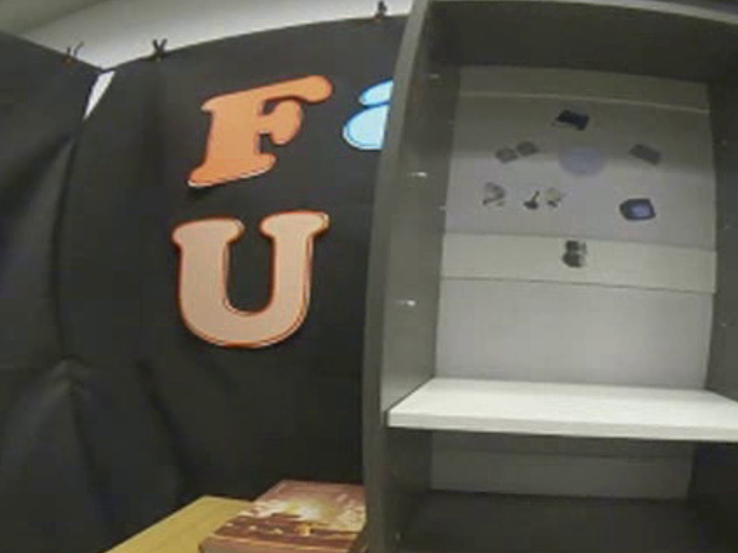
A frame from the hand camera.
(1) Find the depth of point (662, 262). No need to be exact. Answer in a sentence.
Solution: The camera is 0.70 meters from point (662, 262).
(2) how far away is point (604, 206) from the camera in this shot
No need to be exact. Answer in a sentence.
Solution: Its depth is about 0.73 meters.
(3) Estimate the real-world distance between point (452, 175) and point (562, 417). No need to be exact. Tell me briefly.
Solution: 0.47 meters
(4) how far is point (470, 138) from point (470, 203) in real life
No need to be exact. Tell me briefly.
Solution: Somewhere around 0.12 meters.
(5) Range to point (452, 175)? No need to be exact. Answer in a sentence.
Solution: That's 0.78 meters.
(6) When you look at this photo, can you tell me which of the two, point (470, 138) or point (562, 417), is positioned farther away from the camera that took it? Answer in a sentence.
Solution: Point (470, 138) sits farther back.
(7) Depth estimate for point (470, 203), please. No need to be exact. Answer in a sentence.
Solution: It's about 0.77 meters away.
